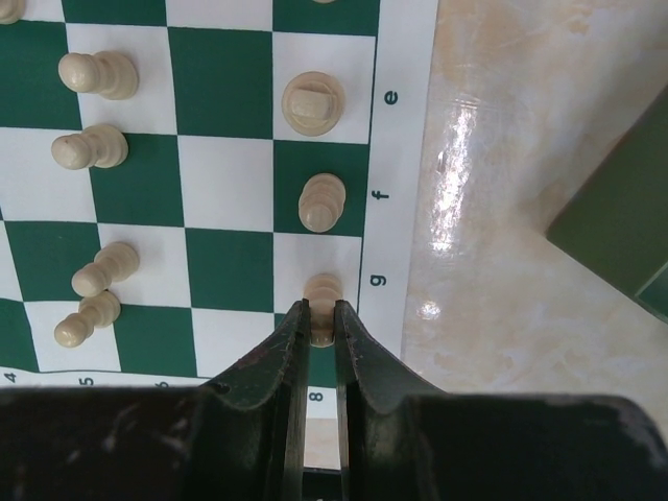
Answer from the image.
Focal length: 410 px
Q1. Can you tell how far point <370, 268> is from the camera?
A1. ~0.172 m

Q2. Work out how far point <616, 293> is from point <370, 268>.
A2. ~0.107 m

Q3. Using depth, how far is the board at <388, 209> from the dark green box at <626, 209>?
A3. ~0.080 m

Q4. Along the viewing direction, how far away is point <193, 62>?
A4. ~0.147 m

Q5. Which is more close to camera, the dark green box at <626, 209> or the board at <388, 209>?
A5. The dark green box

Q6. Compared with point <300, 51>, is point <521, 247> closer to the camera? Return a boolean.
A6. False

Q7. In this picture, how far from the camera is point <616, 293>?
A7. ~0.175 m

